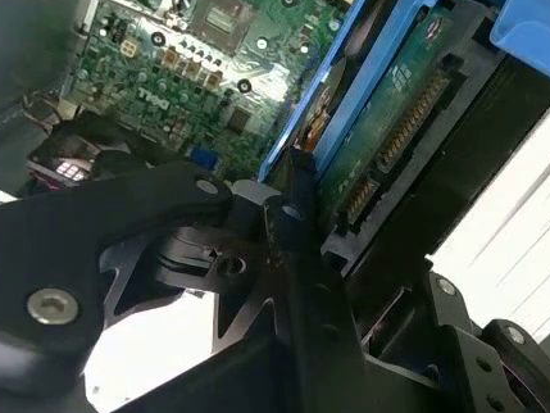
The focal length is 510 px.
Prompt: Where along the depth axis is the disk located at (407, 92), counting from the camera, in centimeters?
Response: That's 11.5 centimeters.

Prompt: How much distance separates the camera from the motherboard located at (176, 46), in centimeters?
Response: Looks like 40.3 centimeters.

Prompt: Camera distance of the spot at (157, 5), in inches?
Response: Roughly 15.4 inches.

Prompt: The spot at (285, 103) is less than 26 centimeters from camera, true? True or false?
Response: false

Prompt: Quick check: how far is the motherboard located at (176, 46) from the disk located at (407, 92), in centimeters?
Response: Around 32.2 centimeters.

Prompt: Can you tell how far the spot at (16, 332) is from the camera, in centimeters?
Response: Roughly 6.3 centimeters from the viewpoint.

